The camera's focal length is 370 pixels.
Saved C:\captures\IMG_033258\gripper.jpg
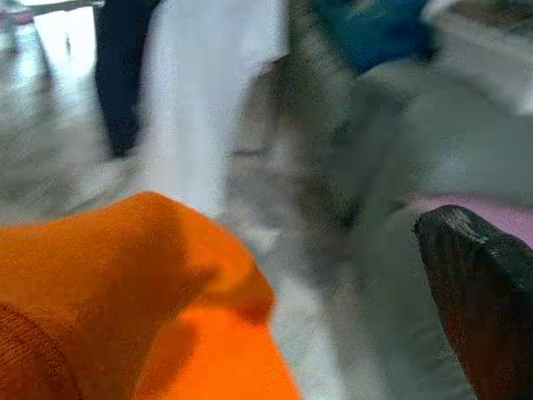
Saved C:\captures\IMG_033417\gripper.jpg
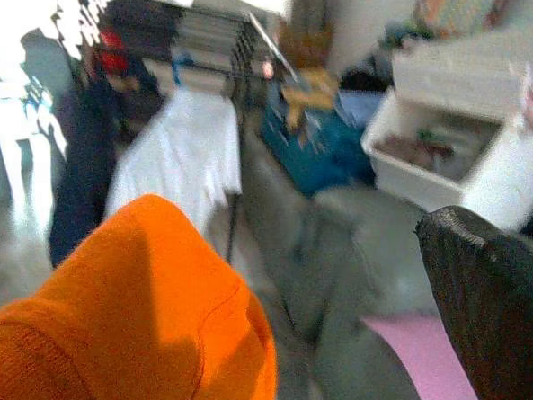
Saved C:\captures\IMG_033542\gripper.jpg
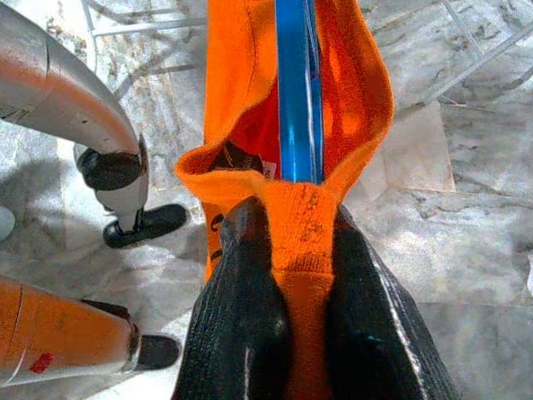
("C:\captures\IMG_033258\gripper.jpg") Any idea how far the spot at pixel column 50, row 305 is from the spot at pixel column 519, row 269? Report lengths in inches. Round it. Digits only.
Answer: 4
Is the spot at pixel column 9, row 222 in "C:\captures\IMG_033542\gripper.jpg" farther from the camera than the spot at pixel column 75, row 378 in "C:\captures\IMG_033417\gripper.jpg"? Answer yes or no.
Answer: Yes
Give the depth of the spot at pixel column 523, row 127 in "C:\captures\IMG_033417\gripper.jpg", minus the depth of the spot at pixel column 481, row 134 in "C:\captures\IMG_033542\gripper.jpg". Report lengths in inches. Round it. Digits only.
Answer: -9
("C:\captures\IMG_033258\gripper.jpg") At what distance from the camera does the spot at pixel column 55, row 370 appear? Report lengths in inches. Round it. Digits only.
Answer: 3
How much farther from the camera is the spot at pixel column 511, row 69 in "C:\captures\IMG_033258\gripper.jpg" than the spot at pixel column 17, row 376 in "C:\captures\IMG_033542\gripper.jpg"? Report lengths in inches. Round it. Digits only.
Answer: 22
